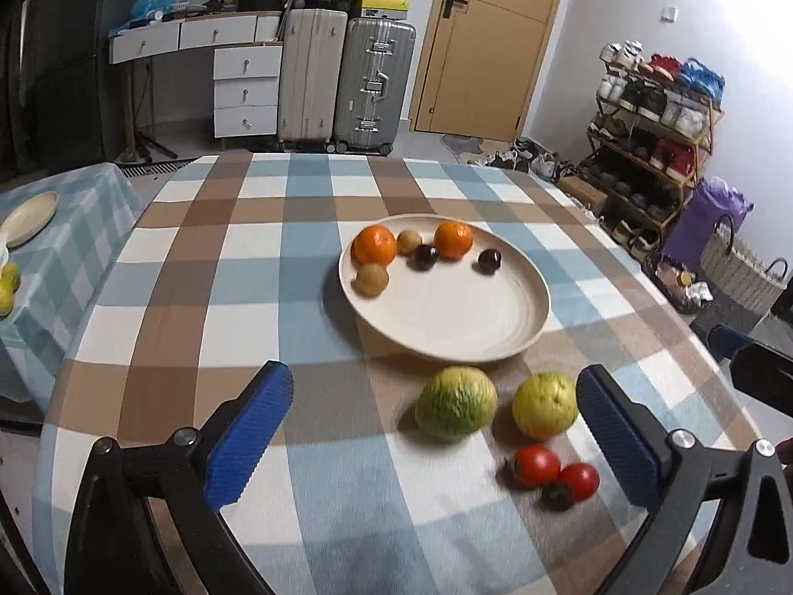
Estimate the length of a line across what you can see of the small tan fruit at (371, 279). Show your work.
Real span: about 3.5 cm
Edges: (363, 296), (379, 264)
Apparent span = sqrt((379 - 363)^2 + (296 - 264)^2) = 36 px
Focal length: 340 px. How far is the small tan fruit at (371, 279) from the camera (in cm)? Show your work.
Distance = focal length * real span / apparent span = 340 * 3.5 / 36 = 33.1 cm
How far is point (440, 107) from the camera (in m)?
2.686
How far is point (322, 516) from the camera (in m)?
0.168
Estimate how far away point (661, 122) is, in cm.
141.2
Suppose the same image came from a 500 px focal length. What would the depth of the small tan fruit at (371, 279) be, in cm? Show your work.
Distance = focal length * real span / apparent span = 500 * 3.5 / 36 = 48.6 cm
